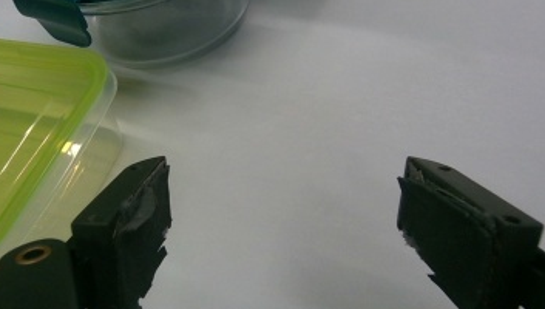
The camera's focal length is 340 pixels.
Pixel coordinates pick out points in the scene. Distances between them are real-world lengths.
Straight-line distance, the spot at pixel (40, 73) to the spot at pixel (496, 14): 27 centimeters.
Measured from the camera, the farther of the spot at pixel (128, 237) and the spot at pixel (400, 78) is the spot at pixel (400, 78).
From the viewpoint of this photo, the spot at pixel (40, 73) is 17 centimeters away.
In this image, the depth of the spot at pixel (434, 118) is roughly 19 centimeters.
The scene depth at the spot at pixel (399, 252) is 15 centimeters.
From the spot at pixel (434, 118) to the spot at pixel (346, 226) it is 8 centimeters.
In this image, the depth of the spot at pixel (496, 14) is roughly 22 centimeters.
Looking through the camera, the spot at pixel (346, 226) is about 16 centimeters away.
